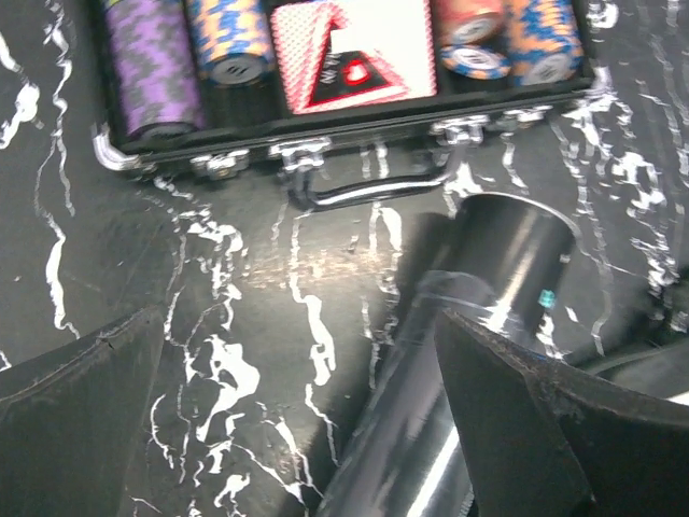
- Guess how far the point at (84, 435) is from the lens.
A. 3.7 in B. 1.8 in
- A
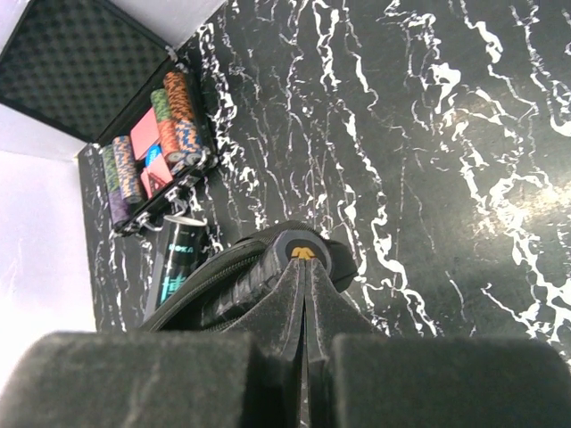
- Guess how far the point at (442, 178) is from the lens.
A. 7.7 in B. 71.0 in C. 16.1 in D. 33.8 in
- C
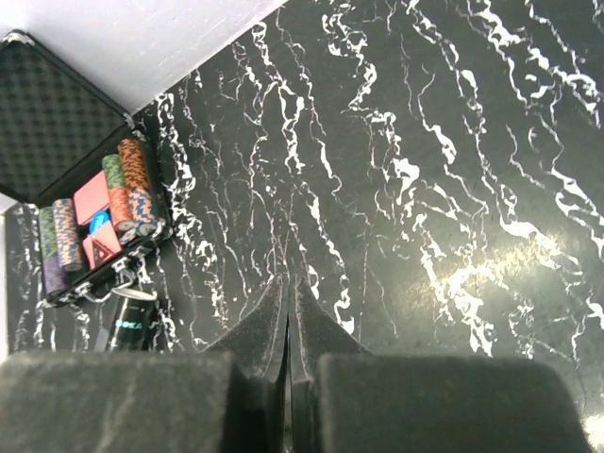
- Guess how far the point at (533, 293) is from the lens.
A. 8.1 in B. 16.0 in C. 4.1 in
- B
